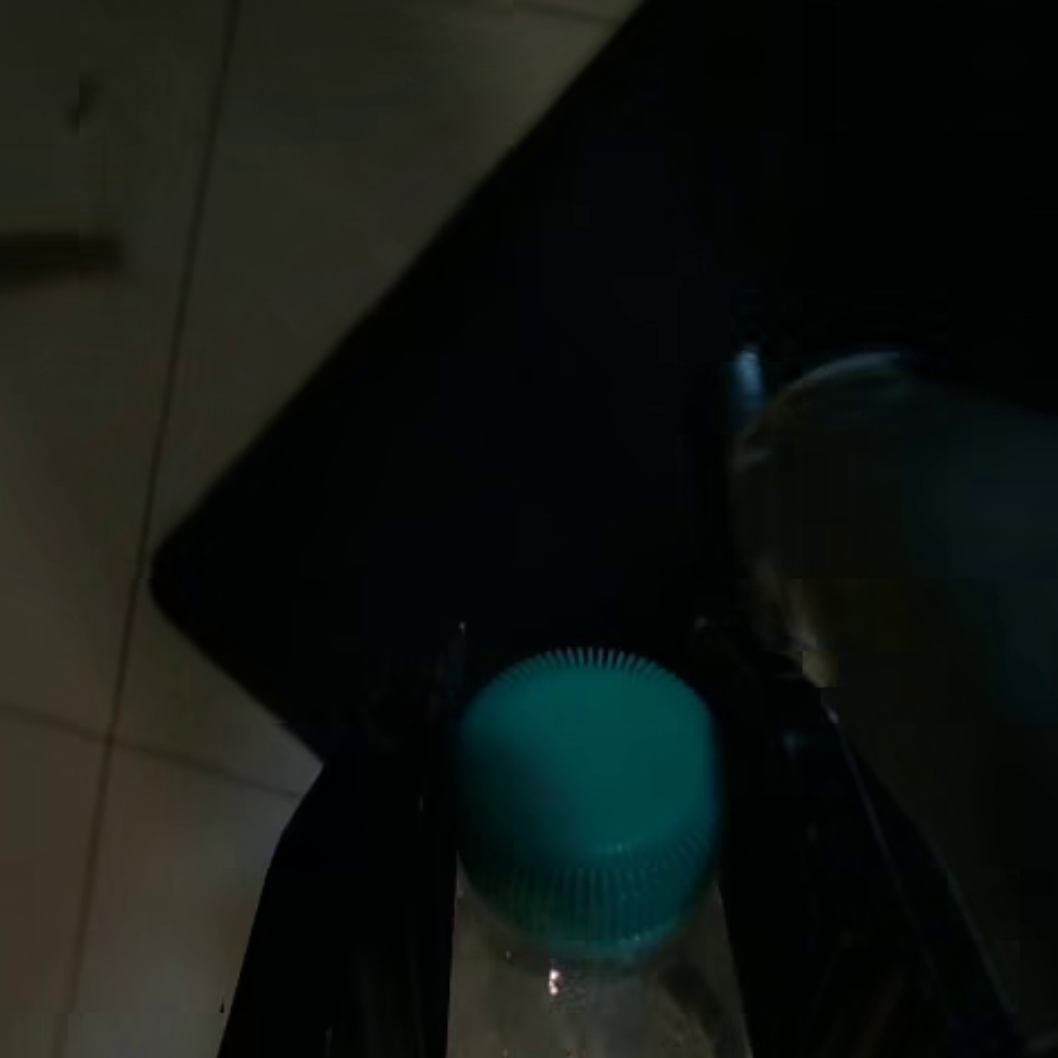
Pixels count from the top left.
Should the ribbed teal cap at pixel column 586, row 747 go down or up in the frame in order to reach the bottle?
Answer: Down
Is the ribbed teal cap at pixel column 586, row 747 wider than a width of 0.4 inches?
Answer: Yep
